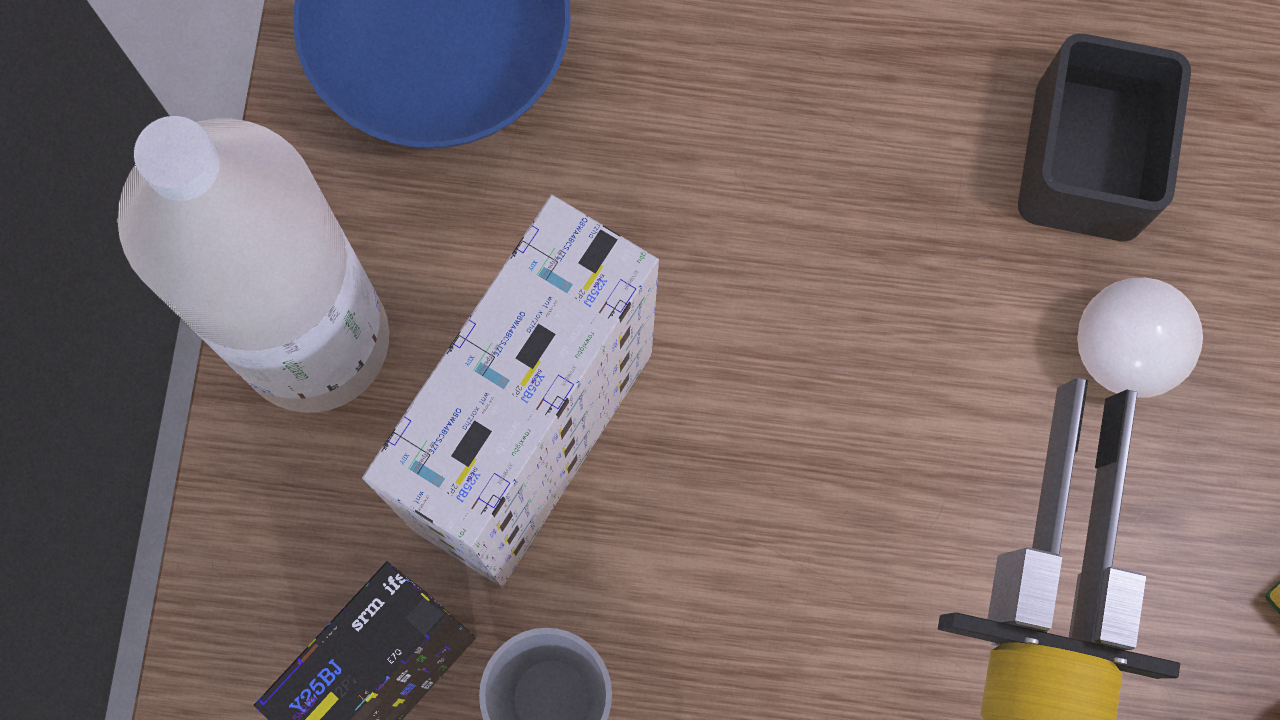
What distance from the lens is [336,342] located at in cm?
85.7

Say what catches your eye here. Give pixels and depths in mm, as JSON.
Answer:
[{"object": "bin", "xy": [1105, 137], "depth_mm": 1000}]

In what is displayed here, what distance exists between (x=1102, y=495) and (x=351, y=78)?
0.533 m

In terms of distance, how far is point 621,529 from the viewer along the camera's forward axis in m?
0.948

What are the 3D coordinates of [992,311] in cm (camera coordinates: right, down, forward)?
(20.3, -2.8, 97.9)

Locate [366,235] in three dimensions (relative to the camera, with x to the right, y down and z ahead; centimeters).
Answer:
(-15.9, -7.2, 98.5)

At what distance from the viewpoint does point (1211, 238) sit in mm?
990

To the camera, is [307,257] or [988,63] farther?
[988,63]

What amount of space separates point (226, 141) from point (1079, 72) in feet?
1.710

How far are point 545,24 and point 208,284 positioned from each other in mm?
343

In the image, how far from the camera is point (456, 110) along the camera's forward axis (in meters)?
0.997

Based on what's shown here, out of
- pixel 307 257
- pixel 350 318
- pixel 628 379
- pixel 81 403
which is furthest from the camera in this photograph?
pixel 81 403

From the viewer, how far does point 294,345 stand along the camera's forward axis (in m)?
0.818

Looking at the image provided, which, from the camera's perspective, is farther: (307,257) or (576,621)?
(576,621)

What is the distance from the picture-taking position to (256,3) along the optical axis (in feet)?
6.041

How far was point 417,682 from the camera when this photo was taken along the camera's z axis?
86.0 centimetres

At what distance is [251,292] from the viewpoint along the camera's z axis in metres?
0.731

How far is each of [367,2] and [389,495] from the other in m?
0.376
